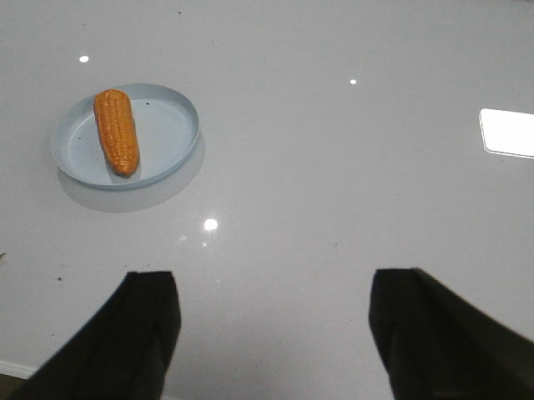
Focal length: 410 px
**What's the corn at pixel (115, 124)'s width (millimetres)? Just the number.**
42

